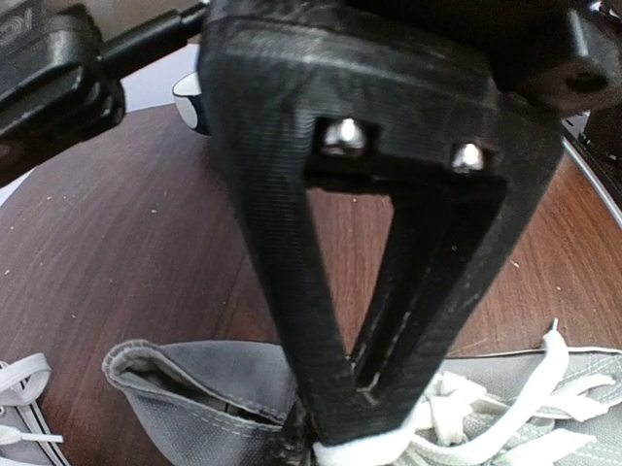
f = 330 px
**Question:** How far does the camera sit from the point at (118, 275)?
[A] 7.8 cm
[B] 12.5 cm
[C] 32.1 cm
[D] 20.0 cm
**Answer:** [D] 20.0 cm

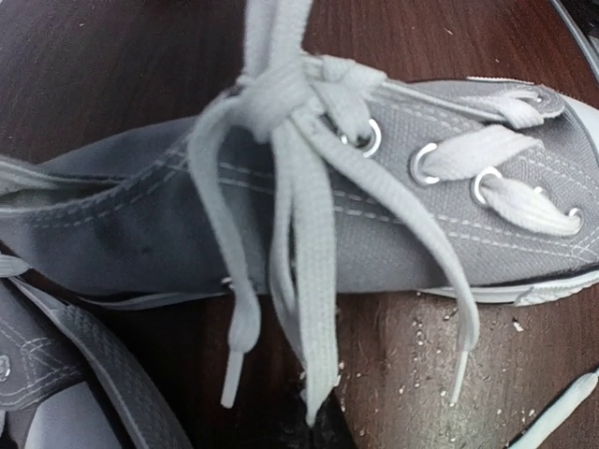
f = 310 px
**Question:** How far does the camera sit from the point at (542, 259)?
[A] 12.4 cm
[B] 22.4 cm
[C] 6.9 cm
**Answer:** [C] 6.9 cm

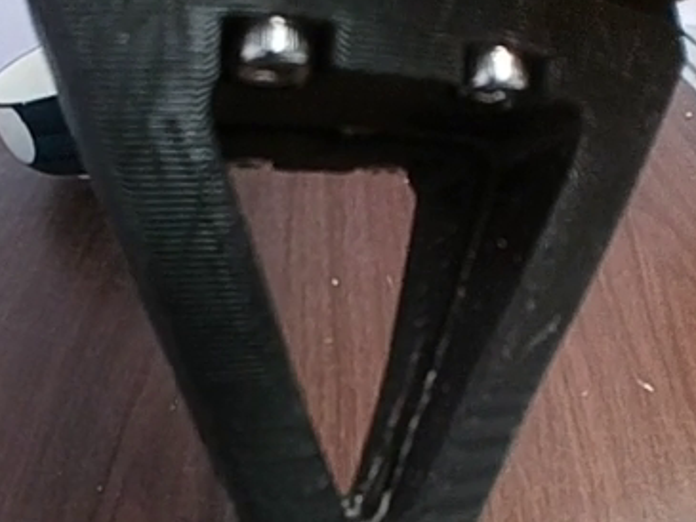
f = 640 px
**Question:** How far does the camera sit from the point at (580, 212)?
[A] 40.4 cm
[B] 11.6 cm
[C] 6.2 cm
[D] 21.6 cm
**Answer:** [C] 6.2 cm

